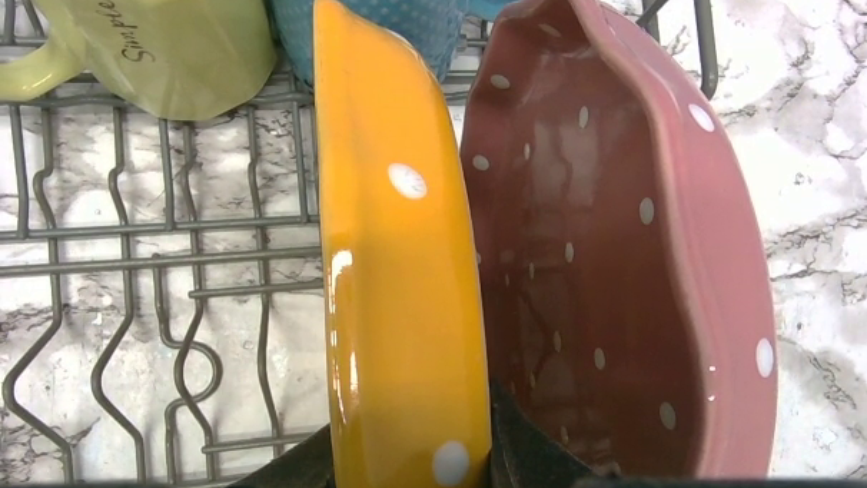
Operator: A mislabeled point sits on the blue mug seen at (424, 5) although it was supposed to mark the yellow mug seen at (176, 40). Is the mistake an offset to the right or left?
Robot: Right.
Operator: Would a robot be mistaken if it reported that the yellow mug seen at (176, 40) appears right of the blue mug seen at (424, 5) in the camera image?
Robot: Yes.
